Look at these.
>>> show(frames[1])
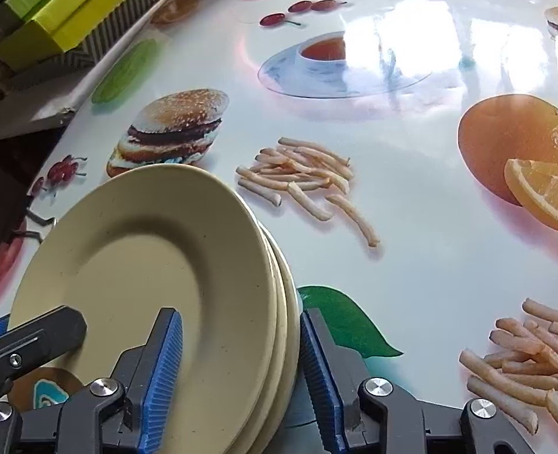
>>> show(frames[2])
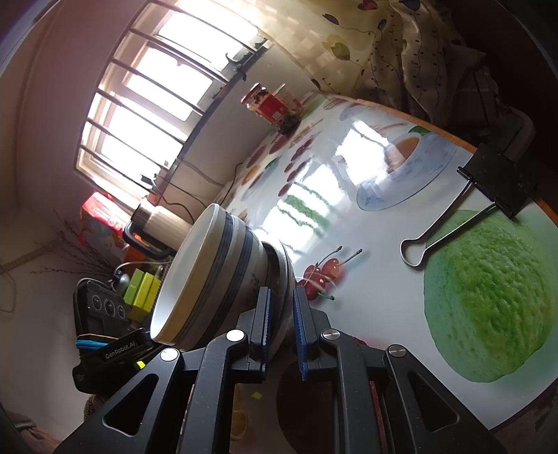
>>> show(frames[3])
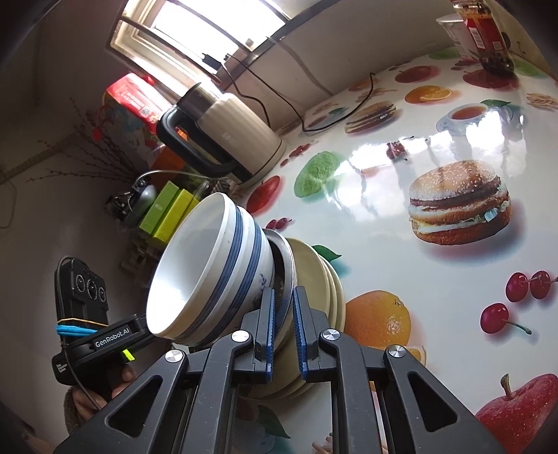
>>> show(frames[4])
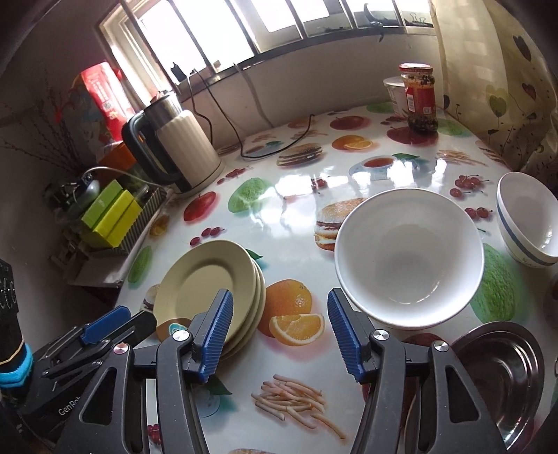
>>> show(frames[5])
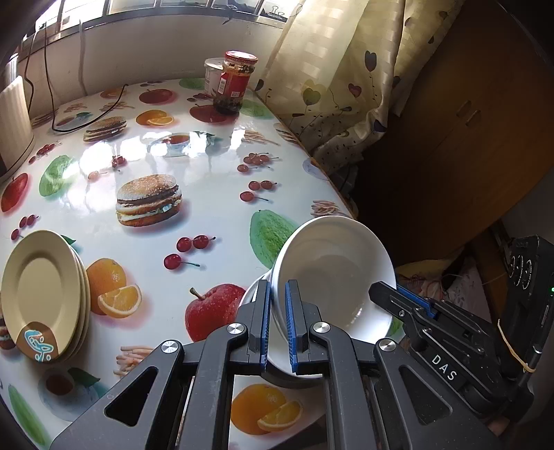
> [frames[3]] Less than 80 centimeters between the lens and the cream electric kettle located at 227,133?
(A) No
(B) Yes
B
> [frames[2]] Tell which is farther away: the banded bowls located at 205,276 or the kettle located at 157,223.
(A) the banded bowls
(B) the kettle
B
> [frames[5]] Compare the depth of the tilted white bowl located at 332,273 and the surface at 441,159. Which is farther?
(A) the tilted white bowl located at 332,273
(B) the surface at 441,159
B
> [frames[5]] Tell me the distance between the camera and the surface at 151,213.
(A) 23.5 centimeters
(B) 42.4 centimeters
A
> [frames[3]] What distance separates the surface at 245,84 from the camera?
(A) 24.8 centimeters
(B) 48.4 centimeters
B
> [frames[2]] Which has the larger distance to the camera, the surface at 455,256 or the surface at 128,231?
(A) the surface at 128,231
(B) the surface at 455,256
A
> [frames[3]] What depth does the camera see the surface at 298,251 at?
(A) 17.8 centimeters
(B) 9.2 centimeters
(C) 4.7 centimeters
A
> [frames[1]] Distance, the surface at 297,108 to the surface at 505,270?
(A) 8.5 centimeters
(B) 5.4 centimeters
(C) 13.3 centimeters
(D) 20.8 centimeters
C
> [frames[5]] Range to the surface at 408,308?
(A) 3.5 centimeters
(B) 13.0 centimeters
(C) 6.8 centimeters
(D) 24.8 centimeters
B
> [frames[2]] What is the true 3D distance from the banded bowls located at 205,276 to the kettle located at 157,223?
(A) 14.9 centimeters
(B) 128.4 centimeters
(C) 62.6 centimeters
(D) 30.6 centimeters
C
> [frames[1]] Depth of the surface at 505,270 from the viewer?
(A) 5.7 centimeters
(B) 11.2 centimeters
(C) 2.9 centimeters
B
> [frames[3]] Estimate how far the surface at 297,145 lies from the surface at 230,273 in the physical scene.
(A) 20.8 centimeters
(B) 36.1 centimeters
B
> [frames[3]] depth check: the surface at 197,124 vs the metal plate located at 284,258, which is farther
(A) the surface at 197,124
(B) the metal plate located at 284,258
A
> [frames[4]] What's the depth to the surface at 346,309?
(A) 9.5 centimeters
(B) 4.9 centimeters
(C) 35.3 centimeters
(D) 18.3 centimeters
A
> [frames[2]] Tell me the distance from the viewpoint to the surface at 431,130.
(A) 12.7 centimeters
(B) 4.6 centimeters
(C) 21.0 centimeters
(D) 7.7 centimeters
A
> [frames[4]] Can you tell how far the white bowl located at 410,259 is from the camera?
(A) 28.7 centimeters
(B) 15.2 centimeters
B
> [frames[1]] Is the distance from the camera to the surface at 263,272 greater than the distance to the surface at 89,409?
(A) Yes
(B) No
A
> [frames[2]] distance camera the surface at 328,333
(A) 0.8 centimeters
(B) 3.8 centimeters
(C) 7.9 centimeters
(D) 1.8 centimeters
C
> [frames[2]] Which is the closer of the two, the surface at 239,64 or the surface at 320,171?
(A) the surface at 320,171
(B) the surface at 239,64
A
